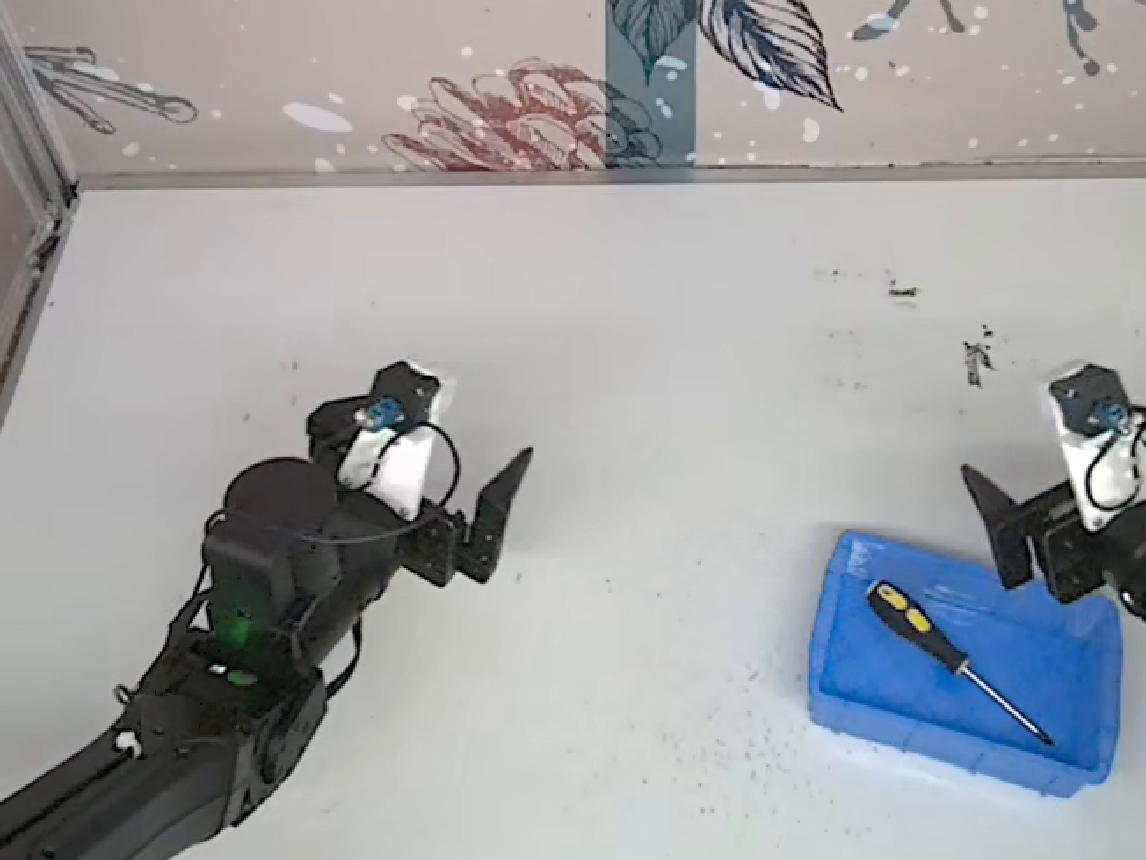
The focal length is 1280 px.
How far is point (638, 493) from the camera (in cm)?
100.4
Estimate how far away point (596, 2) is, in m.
1.13
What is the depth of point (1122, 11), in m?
1.14
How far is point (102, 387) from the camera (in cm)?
109.4
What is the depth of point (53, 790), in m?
0.53
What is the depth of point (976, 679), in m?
0.90
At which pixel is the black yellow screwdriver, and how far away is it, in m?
(907, 612), 0.919 m
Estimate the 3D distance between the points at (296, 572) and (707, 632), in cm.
39.0
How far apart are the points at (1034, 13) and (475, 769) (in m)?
0.80
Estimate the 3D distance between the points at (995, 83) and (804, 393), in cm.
37.1
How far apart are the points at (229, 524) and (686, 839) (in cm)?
40.6
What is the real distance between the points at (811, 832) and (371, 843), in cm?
29.4
